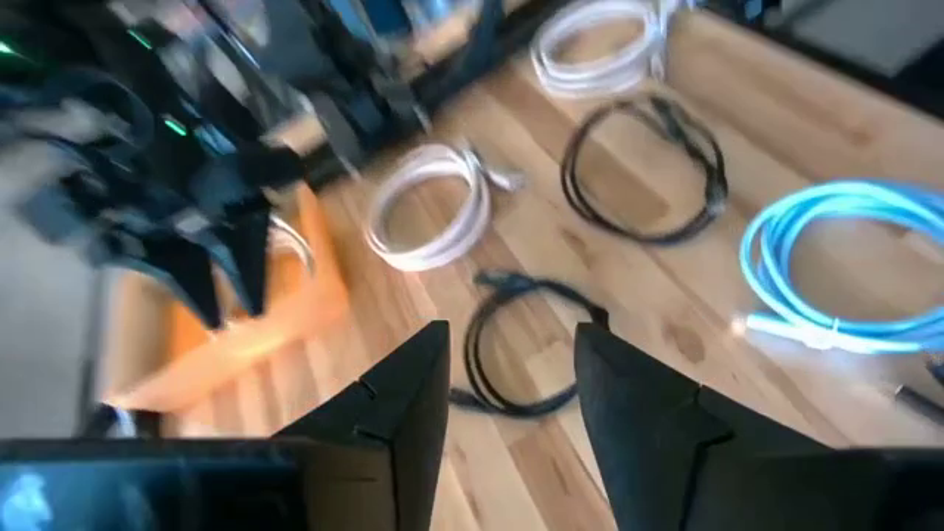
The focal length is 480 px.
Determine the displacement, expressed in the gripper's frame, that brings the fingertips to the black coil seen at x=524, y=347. right by 2.9cm, down by 13.8cm and forward by 25.0cm
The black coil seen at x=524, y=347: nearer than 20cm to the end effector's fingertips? no
